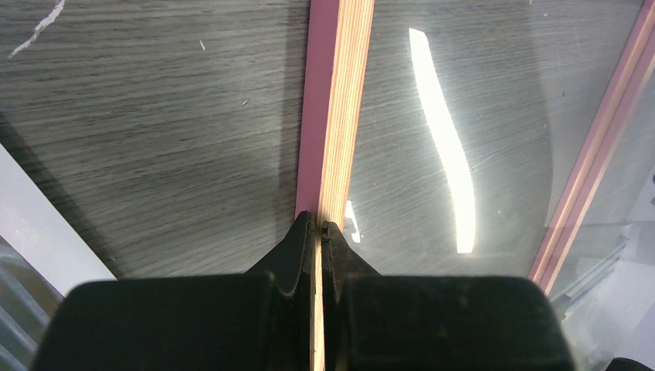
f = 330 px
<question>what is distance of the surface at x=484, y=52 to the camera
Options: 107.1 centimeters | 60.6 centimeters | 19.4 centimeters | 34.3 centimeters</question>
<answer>19.4 centimeters</answer>
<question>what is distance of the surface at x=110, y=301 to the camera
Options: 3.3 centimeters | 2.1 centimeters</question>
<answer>3.3 centimeters</answer>
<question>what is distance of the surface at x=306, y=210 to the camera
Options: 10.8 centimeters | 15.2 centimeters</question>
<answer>15.2 centimeters</answer>
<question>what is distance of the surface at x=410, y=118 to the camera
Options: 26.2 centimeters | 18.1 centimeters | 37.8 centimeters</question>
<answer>18.1 centimeters</answer>
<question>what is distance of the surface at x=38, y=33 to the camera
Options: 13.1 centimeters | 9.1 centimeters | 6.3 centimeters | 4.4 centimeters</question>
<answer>9.1 centimeters</answer>
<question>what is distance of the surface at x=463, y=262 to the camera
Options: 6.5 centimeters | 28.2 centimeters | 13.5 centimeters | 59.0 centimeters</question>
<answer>28.2 centimeters</answer>
